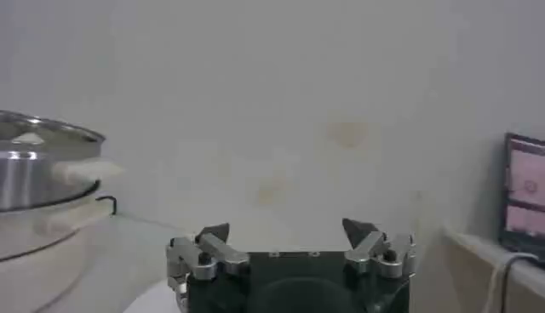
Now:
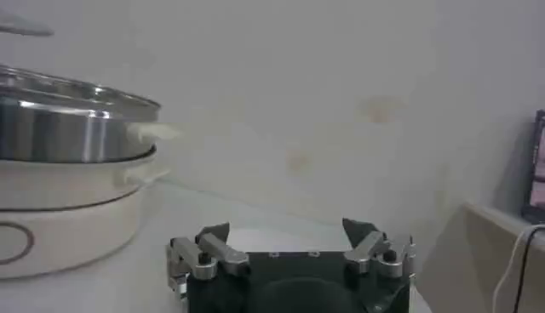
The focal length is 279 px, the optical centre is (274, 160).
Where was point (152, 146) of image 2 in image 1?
[96, 182]
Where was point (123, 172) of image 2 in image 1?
[47, 219]
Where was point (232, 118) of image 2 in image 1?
[197, 148]
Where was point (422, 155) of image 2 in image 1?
[395, 181]
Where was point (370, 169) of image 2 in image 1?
[343, 197]
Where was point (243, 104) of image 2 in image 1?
[207, 132]
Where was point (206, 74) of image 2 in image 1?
[169, 102]
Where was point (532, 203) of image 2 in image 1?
[509, 228]
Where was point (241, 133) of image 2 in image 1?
[206, 163]
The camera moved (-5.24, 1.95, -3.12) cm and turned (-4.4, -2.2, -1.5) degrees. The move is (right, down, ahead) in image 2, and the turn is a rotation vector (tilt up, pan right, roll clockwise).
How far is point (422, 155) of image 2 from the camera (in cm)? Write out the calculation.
Same point in image 1: (395, 181)
Lens distortion: small
Without the rotation = (395, 181) rotated by (4.4, 2.2, 1.5) degrees = (407, 163)
Disparity in x = 407 - 422 = -15 px
Pixels from centre = 407 - 274 = 133 px
Depth = (focal length * move right - pixels from centre * move ahead) / disparity = (279 * (-5.24) - 133 * (-3.12)) / (-15) = (-1461.96 - (-414.96)) / (-15) = -1047 / (-15) = 69.8 cm
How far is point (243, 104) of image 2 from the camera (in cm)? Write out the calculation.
Same point in image 1: (207, 132)
Lens distortion: small
Without the rotation = (207, 132) rotated by (4.4, 2.2, 1.5) degrees = (219, 109)
Disparity in x = 219 - 243 = -24 px
Pixels from centre = 219 - 274 = -55 px
Depth = (focal length * move right - pixels from centre * move ahead) / disparity = (279 * (-5.24) - (-55) * (-3.12)) / (-24) = (-1461.96 - 171.6) / (-24) = -1633.56 / (-24) = 68.1 cm
